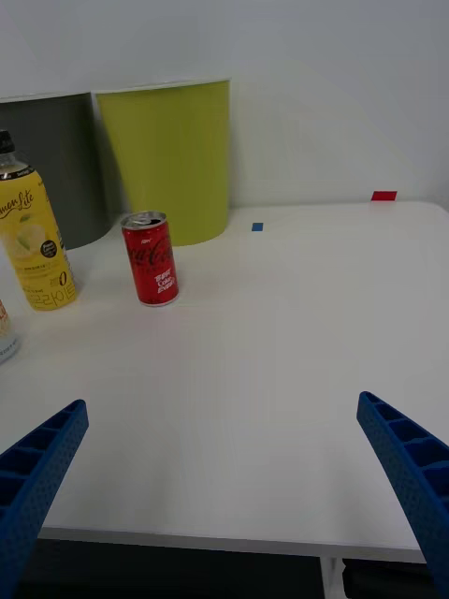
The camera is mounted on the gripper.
The depth of the red can seen at column 151, row 259 is 16 inches.
The red can seen at column 151, row 259 is approximately 2 inches in width.
The span of the red can seen at column 151, row 259 along its longest direction is 4 inches.
